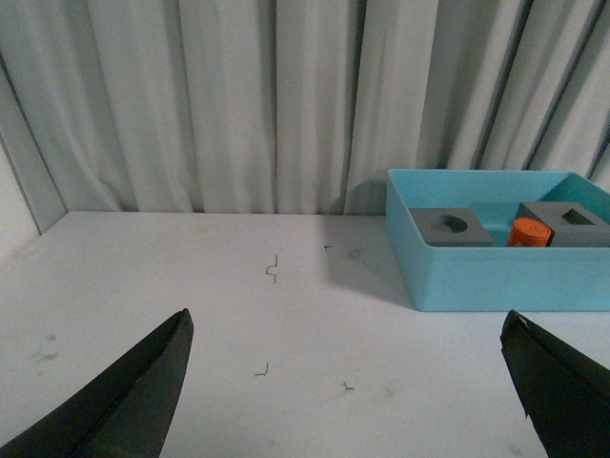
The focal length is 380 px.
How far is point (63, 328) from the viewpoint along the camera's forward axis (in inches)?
17.76

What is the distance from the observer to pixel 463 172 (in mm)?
621

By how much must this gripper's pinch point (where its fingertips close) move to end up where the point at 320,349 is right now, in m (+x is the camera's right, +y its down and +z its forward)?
(0.009, 0.109, 0.330)

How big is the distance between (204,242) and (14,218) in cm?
29.1

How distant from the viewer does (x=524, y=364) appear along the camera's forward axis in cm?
9.0

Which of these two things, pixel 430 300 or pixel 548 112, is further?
pixel 548 112

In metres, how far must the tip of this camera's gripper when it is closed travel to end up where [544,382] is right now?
0.05

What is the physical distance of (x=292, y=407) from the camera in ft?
1.21

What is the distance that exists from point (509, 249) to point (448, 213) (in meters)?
0.12

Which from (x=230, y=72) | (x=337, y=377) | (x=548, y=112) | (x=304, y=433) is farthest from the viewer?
(x=548, y=112)

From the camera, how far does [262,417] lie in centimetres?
36.0

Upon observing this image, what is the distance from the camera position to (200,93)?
56.2 cm

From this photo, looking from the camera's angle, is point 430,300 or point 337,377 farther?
point 430,300

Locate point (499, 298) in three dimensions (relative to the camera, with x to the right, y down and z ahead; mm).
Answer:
(242, 79, 469)

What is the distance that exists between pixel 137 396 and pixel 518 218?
610 mm

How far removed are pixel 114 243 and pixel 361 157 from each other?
42.1 centimetres

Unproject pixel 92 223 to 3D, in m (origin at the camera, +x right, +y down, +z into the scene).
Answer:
(-0.370, -0.019, 0.660)

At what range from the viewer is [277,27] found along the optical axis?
1.704 ft

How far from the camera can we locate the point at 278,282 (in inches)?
20.91

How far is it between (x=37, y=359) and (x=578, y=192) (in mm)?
777

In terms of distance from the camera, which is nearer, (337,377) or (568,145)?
(337,377)

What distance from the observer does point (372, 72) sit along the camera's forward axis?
1.776ft

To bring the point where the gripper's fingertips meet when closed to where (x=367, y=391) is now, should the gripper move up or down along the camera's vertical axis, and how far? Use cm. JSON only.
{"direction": "down", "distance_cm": 13.8}

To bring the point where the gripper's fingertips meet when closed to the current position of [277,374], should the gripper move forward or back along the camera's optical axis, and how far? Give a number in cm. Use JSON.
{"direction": "forward", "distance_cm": 30.0}

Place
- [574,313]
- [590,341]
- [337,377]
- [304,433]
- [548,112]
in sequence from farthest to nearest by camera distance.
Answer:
[548,112], [574,313], [590,341], [337,377], [304,433]

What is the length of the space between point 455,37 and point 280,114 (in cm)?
27.6

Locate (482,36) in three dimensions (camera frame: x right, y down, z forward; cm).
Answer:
(25.3, -28.1, 53.6)
